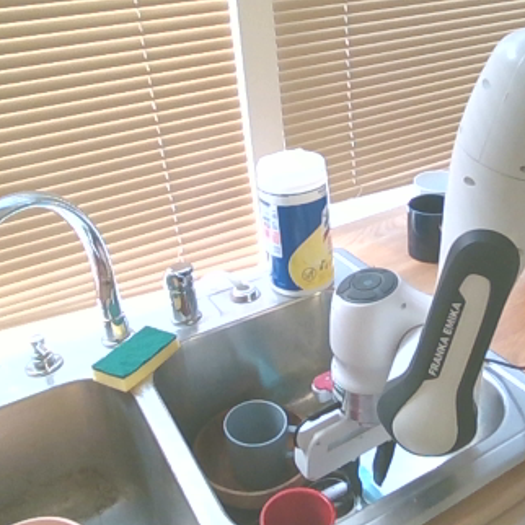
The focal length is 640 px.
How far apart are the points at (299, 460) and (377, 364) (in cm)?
17.2
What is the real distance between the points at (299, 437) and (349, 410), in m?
0.067
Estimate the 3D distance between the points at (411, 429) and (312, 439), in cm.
19.0
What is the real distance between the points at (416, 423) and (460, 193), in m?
0.221
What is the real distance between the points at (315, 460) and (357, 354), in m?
0.156
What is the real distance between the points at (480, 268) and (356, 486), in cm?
46.3
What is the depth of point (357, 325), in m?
0.690
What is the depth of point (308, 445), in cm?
75.0
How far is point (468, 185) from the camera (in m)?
0.534
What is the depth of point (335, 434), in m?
0.760
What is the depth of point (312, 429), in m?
0.756
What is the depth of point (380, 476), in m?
0.867
